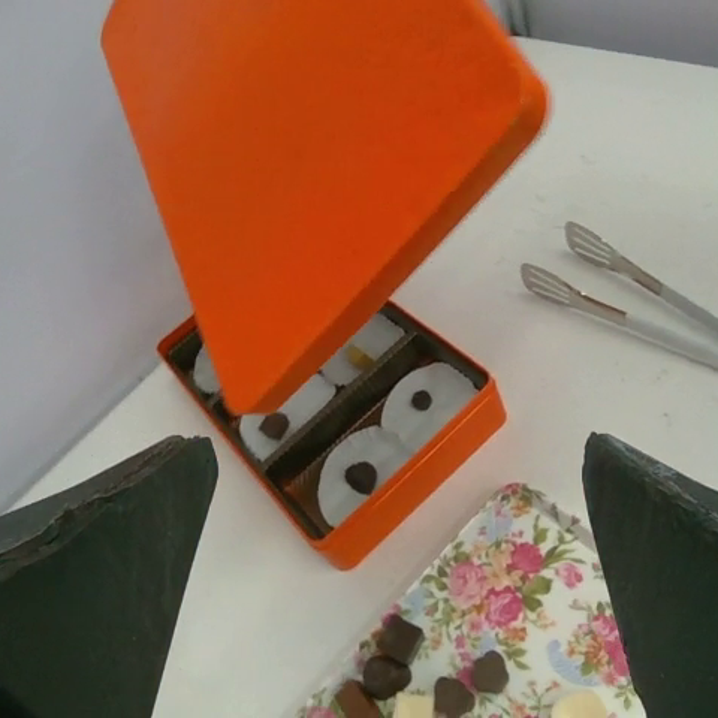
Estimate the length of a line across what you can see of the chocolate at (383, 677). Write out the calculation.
Actual size ≈ 3.4 cm
Endpoints: (362, 677), (410, 677)
Size in pixels = 410 - 362 = 48 px
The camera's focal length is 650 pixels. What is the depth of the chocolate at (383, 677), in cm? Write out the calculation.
Distance from the camera = focal length · actual size / size in pixels = 650 · 3.4 / 48 = 46.0 cm
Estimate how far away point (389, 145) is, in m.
0.244
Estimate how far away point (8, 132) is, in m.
0.564
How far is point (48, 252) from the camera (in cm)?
63.0
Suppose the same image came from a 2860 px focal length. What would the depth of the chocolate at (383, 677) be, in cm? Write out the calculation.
Distance from the camera = focal length · actual size / size in pixels = 2860 · 3.4 / 48 = 202.6 cm
